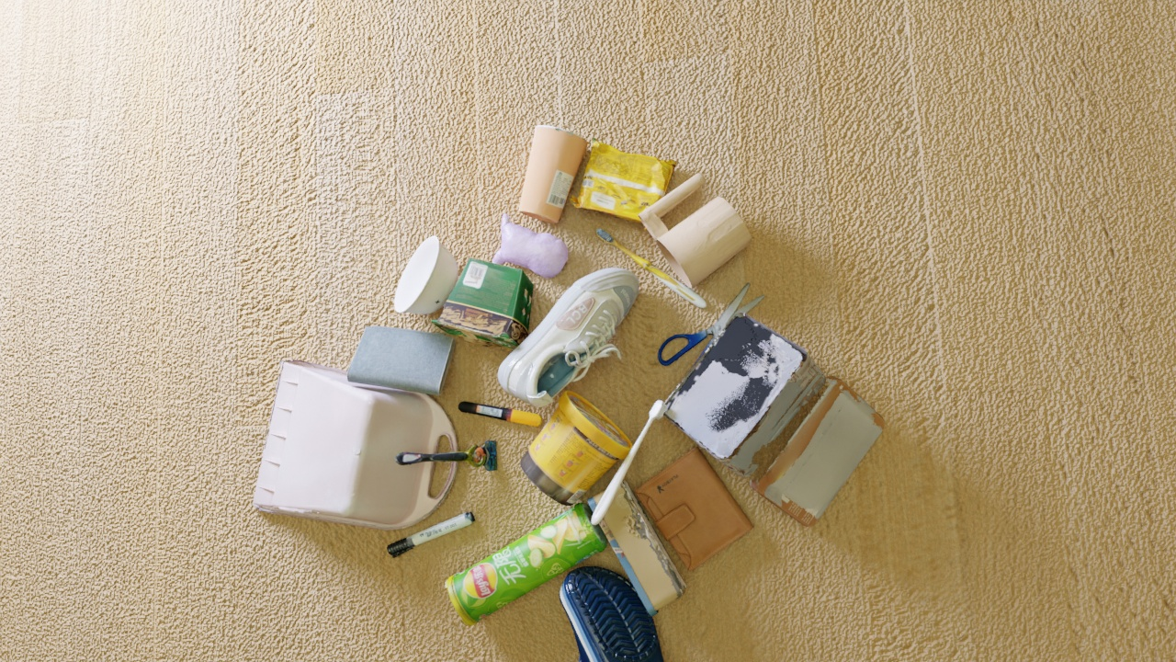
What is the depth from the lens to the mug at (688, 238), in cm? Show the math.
Opposite edges: (671, 190), (722, 265)
True size parallel to the image plane ≈ 12.3 cm
Size in pixels = √((722 − 671)² + (265 − 190)²) = 91 px
Focal length ≈ 840 px
Distance = focal length × true size / size in pixels = 840 × 12.3 / 91 = 113.5 cm
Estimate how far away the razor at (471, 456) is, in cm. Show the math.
Opposite edges: (396, 456), (497, 455)
True size parallel to the image plane ≈ 13.8 cm
Size in pixels = √((497 − 396)² + (456 − 455)²) = 101 px
Distance = focal length × true size / size in pixels = 840 × 13.8 / 101 = 114.8 cm
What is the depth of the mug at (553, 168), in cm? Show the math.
Opposite edges: (563, 129), (532, 216)
True size parallel to the image plane ≈ 13.0 cm
Size in pixels = √((563 − 532)² + (216 − 129)²) = 92 px
Distance = focal length × true size / size in pixels = 840 × 13.0 / 92 = 118.7 cm
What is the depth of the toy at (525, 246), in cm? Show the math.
Opposite edges: (500, 238), (568, 258)
True size parallel to the image plane ≈ 9.9 cm
Size in pixels = √((568 − 500)² + (258 − 238)²) = 71 px
Distance = focal length × true size / size in pixels = 840 × 9.9 / 71 = 117.1 cm
